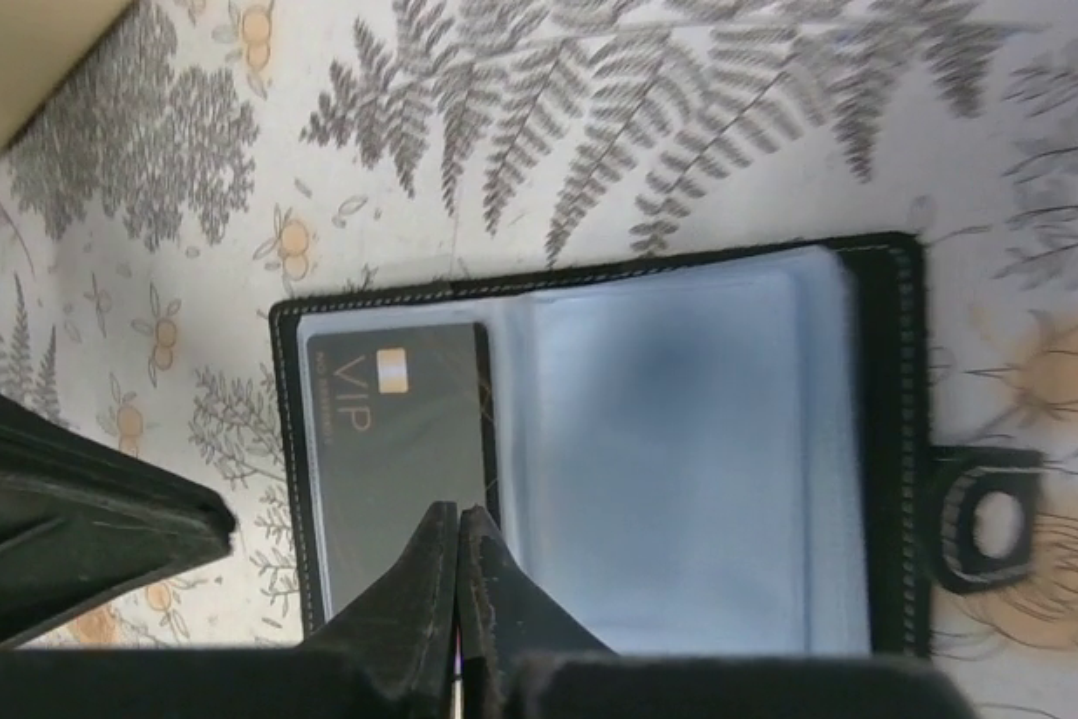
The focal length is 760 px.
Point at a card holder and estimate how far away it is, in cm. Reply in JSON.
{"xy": [654, 402], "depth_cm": 15.9}
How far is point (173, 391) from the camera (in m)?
0.244
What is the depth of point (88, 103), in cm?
24.5
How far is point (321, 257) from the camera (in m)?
0.208
